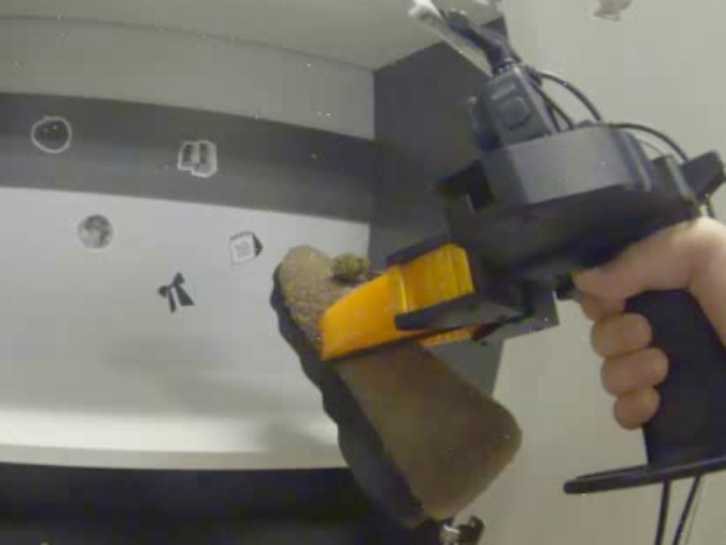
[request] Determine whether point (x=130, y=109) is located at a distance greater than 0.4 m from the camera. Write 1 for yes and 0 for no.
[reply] 1
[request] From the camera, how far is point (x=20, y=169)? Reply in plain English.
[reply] Approximately 0.495 m.
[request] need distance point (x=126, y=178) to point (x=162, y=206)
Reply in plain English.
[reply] The distance is about 0.051 m.
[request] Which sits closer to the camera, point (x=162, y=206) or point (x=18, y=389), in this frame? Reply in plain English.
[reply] Point (x=18, y=389) is the nearer one.
